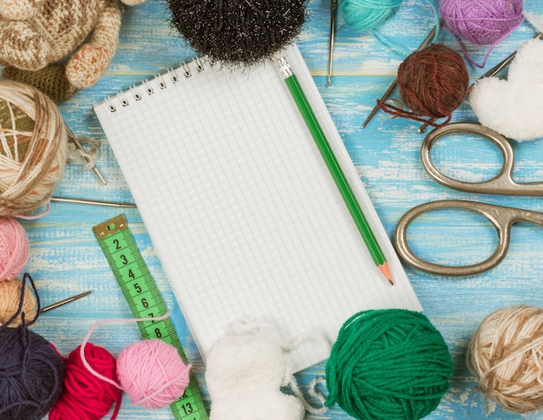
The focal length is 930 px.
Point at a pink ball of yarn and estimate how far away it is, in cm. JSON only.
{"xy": [152, 373], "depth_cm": 56.7}
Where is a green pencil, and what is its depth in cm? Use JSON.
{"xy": [335, 168], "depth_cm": 59.1}
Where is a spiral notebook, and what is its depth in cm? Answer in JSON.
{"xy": [248, 204], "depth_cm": 60.1}
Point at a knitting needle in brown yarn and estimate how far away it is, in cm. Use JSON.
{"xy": [486, 75], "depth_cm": 60.2}
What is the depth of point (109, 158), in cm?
61.0
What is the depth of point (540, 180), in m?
0.604
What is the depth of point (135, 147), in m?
0.598
